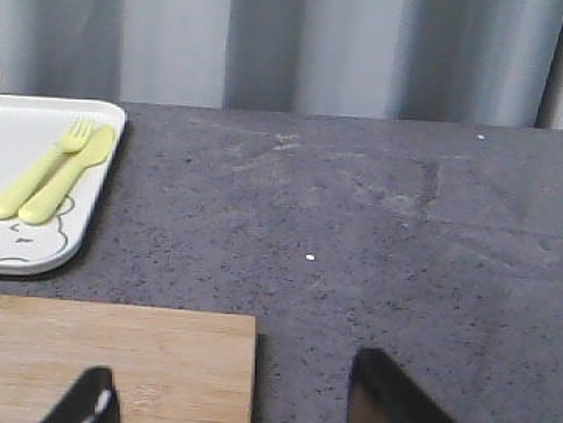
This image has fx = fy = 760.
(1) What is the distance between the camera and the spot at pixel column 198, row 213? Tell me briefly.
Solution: Depth: 22.2 inches.
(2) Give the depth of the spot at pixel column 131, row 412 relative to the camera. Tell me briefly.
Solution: Close to 14.5 inches.
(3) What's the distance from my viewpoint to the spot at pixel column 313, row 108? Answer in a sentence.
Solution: The camera is 29.8 inches from the spot at pixel column 313, row 108.
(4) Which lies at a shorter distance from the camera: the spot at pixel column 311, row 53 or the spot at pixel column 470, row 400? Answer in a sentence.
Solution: The nearer one is the spot at pixel column 470, row 400.
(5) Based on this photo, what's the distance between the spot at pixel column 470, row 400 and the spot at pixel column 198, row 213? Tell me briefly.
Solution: Looks like 9.4 inches.
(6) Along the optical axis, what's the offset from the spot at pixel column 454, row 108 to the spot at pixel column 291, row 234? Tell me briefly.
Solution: Looks like -8.4 inches.
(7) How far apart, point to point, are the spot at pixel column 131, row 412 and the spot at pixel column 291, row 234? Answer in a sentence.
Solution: My estimate is 8.5 inches.
